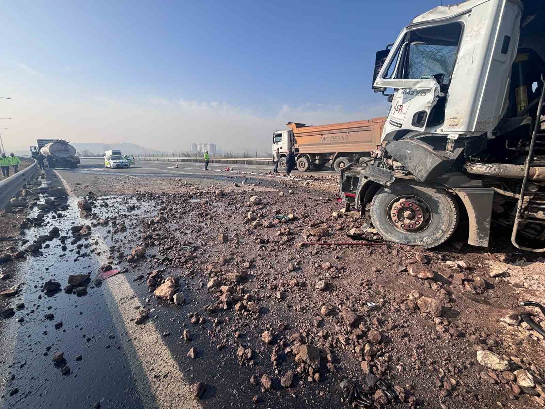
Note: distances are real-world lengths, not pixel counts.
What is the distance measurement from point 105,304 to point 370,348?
2.60m

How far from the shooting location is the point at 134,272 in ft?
9.87

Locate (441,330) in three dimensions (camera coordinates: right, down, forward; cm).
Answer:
(141, 105, 189)

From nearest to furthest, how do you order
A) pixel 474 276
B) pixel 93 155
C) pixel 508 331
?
pixel 508 331, pixel 474 276, pixel 93 155

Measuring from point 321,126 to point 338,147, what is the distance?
1.54 metres

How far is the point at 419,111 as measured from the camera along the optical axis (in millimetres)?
3303

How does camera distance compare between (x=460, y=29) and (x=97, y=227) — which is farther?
(x=97, y=227)

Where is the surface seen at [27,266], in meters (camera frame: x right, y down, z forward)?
(-3.41, 0.87, 3.16)

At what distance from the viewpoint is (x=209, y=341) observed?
1.90 metres

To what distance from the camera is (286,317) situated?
6.90ft

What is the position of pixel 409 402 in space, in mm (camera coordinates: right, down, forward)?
(846, 1215, 1396)

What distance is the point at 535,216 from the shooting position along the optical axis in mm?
2480

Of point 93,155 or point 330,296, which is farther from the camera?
point 93,155

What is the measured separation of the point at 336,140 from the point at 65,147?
25.7 metres

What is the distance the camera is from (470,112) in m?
2.77

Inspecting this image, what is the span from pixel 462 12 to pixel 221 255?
14.7 ft

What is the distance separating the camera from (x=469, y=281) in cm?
244

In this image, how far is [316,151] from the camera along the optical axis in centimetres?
1358

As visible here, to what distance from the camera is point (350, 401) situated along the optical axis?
1.43m

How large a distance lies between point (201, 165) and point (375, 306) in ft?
88.7

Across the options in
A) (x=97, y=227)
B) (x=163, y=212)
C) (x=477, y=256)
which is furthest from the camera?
(x=163, y=212)

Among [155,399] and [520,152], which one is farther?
[520,152]

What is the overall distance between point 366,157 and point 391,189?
136cm
